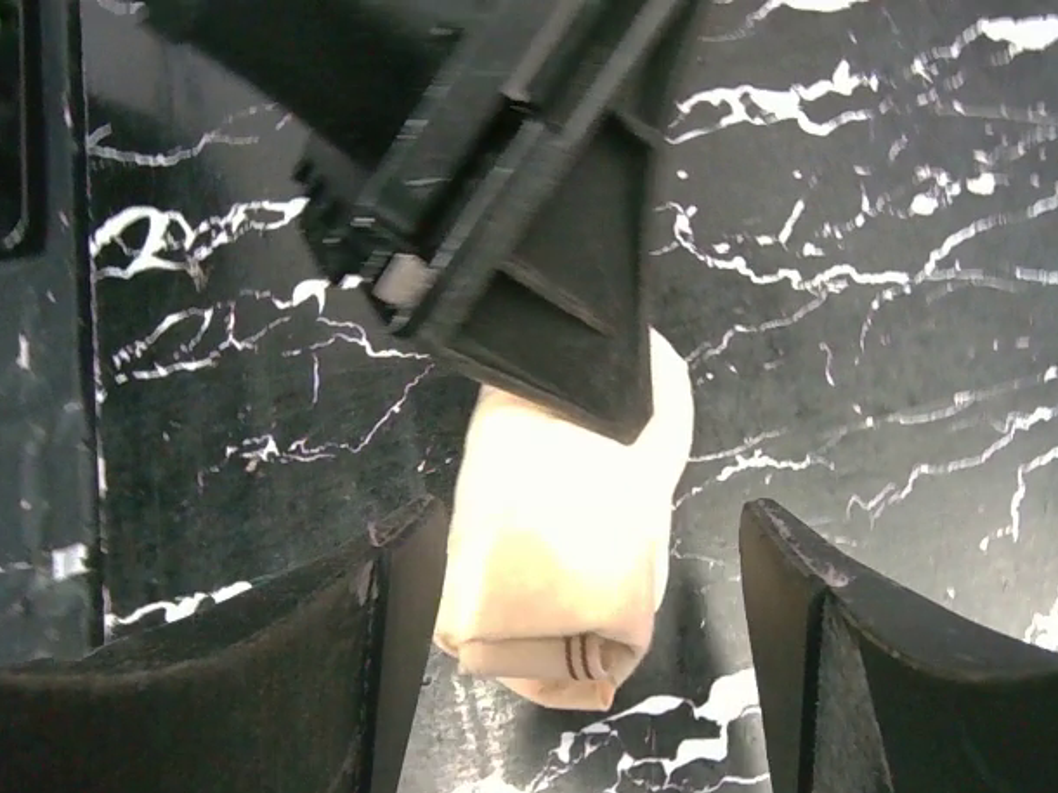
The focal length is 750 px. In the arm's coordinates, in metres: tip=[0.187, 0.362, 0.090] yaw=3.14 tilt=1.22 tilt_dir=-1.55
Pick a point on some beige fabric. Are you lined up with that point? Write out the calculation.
Beige fabric: pixel (564, 493)
Where the gripper would land if lowered vertically: (602, 540)
Error right in the image ~ -0.009 m
Error up in the image ~ 0.011 m
Image right, in the arm's axes = (cos(yaw), sin(yaw)) = (cos(3.14), sin(3.14)) = (-1.000, 0.002)
Image up, in the arm's axes = (-sin(yaw), cos(yaw)) = (-0.002, -1.000)
Move = error right * image right + error up * image up = -0.009 * (-1.000, 0.002) + 0.011 * (-0.002, -1.000) = (0.009, -0.011) m
Target = tip + move = (0.187, 0.362) + (0.009, -0.011) = (0.196, 0.351) m
Length of the move = sqrt(0.009**2 + (-0.011)**2) = 0.014 m
Lined up (within 0.02 m)? 0.014 < 0.02, so yes
